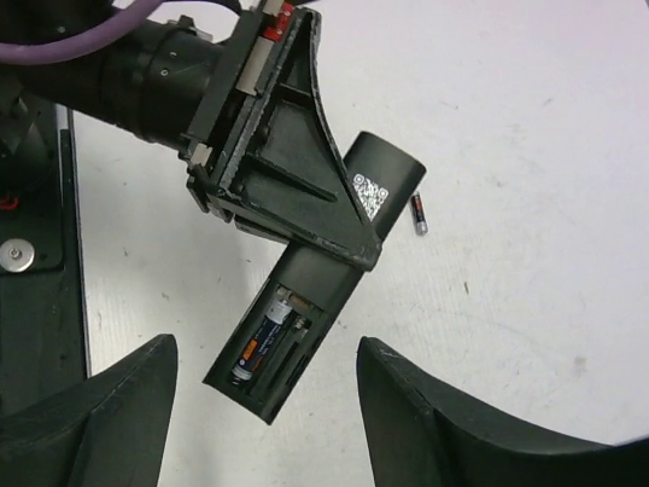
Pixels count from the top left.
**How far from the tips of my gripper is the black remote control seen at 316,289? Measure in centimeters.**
8.6

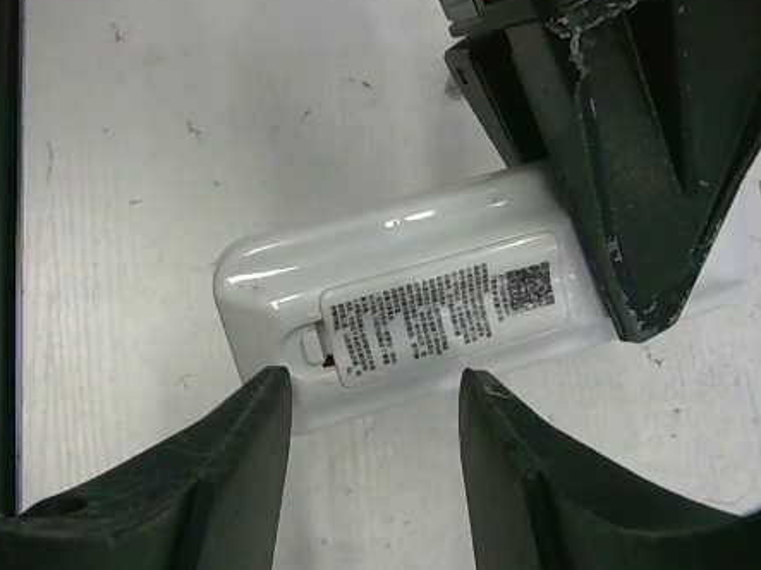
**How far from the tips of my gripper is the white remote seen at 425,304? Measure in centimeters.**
2.2

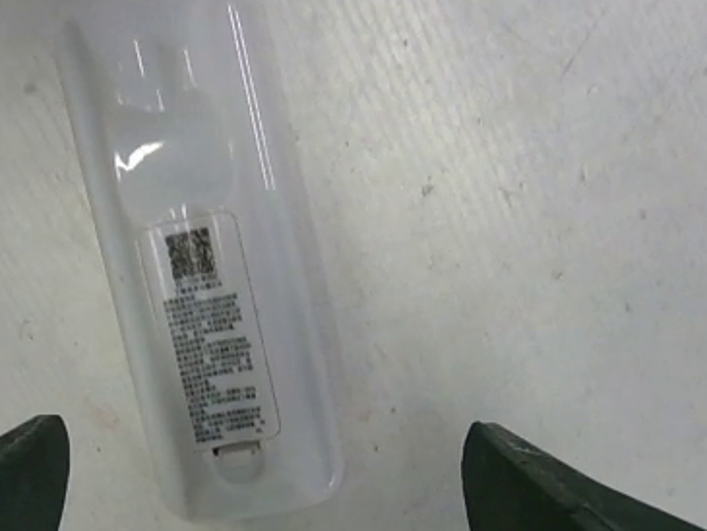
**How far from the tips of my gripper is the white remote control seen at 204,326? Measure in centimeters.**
4.4

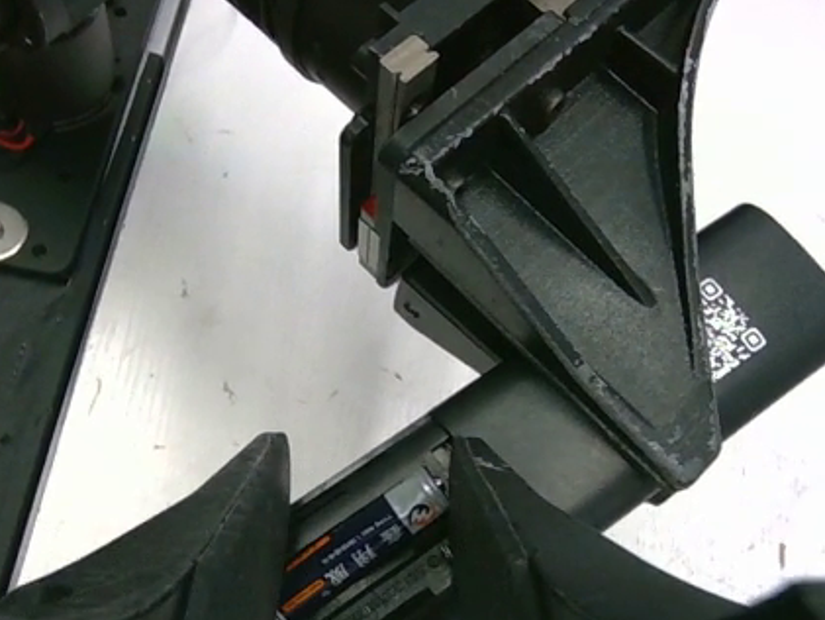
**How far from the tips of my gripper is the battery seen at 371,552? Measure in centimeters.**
1.8

